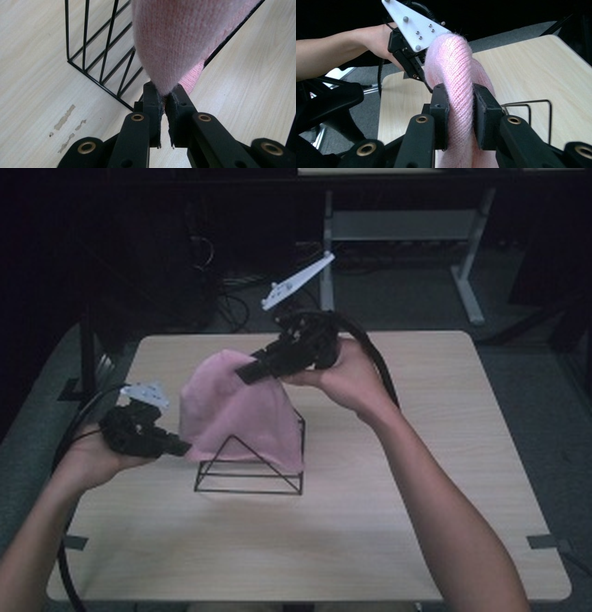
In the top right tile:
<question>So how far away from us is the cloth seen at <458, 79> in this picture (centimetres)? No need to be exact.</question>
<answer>The depth is 9 cm.</answer>
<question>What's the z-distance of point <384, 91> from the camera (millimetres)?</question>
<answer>Close to 470 mm.</answer>
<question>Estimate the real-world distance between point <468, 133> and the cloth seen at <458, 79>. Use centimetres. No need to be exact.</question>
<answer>Roughly 3 cm.</answer>
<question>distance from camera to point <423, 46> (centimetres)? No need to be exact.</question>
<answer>Looks like 19 cm.</answer>
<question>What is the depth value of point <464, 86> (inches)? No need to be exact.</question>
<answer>3 in, roughly.</answer>
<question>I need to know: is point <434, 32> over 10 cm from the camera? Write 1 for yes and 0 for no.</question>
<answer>1</answer>
